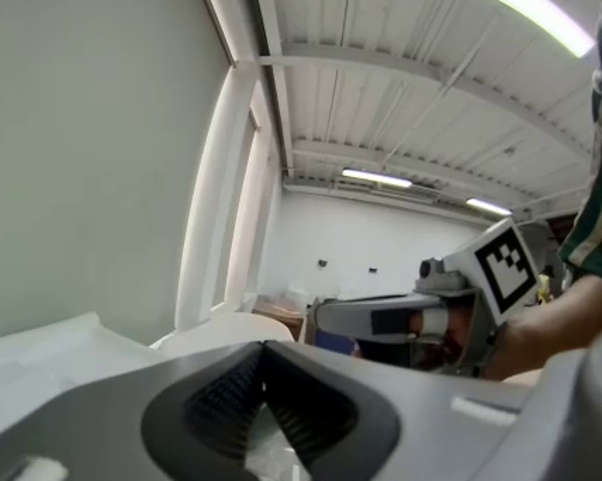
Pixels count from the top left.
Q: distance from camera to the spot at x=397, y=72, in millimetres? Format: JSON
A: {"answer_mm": 1454}
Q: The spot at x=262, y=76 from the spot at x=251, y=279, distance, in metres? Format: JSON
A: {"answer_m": 2.562}
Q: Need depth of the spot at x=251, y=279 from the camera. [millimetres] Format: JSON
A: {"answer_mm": 3043}
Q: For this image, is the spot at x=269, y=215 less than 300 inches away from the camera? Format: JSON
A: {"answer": true}
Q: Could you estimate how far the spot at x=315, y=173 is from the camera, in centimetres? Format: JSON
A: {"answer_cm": 434.3}
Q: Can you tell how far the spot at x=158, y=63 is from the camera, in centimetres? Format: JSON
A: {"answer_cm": 64.7}
